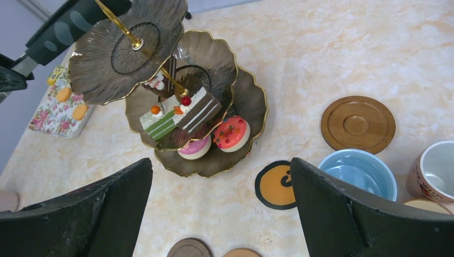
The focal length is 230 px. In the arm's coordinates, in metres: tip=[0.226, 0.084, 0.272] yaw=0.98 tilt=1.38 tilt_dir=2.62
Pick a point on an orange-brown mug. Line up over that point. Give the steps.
Orange-brown mug: pixel (429, 184)
Where the gripper would land: (278, 218)
Offset right in the image ~ 0.182 m
Offset up in the image ~ 0.016 m
Image right, in the arm's axes = (cos(yaw), sin(yaw)) = (cos(0.98), sin(0.98)) = (0.557, 0.830)
Image up, in the arm's axes = (-sin(yaw), cos(yaw)) = (-0.830, 0.557)
Move = offset right * image right + offset up * image up = 0.182 * (0.557, 0.830) + 0.016 * (-0.830, 0.557) = (0.088, 0.160) m
Goal = tip + move = (0.226, 0.084) + (0.088, 0.160) = (0.314, 0.244) m
Length of the move = sqrt(0.088**2 + 0.160**2) = 0.183 m
Already lined up (within 0.02 m)? 0.183 >= 0.02, so no
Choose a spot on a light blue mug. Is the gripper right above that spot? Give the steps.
Light blue mug: pixel (352, 165)
Where the gripper would land: (278, 218)
Offset right in the image ~ 0.121 m
Offset up in the image ~ 0.064 m
Image right, in the arm's axes = (cos(yaw), sin(yaw)) = (cos(0.98), sin(0.98)) = (0.557, 0.830)
Image up, in the arm's axes = (-sin(yaw), cos(yaw)) = (-0.830, 0.557)
Move = offset right * image right + offset up * image up = 0.121 * (0.557, 0.830) + 0.064 * (-0.830, 0.557) = (0.014, 0.136) m
Goal = tip + move = (0.226, 0.084) + (0.014, 0.136) = (0.240, 0.220) m
Length of the move = sqrt(0.014**2 + 0.136**2) = 0.137 m
Lined up (within 0.02 m)? 0.137 >= 0.02, so no
